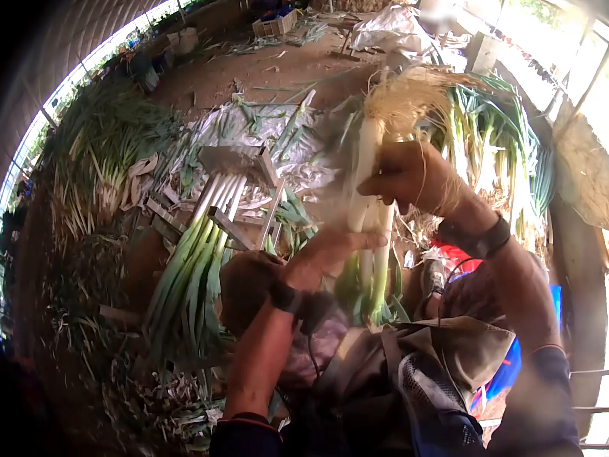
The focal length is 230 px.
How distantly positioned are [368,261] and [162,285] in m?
0.645

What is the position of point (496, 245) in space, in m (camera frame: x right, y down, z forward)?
(0.207, 0.019, 0.191)

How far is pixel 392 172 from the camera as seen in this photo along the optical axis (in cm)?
25.1

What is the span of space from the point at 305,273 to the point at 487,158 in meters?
0.791

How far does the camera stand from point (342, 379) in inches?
15.06

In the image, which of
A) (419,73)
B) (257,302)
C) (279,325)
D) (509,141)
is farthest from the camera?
(509,141)

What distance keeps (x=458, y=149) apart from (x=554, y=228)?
29.93 inches

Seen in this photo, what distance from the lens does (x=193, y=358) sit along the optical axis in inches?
23.34

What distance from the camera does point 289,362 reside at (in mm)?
403

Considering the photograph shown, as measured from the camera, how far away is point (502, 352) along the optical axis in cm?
29.7

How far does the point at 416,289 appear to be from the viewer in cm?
76.9

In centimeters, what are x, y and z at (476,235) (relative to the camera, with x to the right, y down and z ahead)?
(18.5, 0.7, 20.4)

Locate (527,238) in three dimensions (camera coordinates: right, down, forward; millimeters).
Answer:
(881, 38, 616)

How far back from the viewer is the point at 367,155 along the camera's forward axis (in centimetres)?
23.8

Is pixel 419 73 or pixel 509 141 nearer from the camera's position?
pixel 419 73

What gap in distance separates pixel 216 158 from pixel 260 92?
1022mm

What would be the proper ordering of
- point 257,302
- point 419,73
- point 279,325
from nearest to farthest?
point 419,73 → point 279,325 → point 257,302

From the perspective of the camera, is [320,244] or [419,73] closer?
[419,73]

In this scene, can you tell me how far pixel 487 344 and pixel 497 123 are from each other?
86.3 cm

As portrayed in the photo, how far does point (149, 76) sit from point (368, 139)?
9.888 ft

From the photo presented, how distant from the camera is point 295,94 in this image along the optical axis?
1.450 meters

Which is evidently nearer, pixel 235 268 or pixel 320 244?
pixel 320 244

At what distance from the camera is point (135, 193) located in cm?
119.8
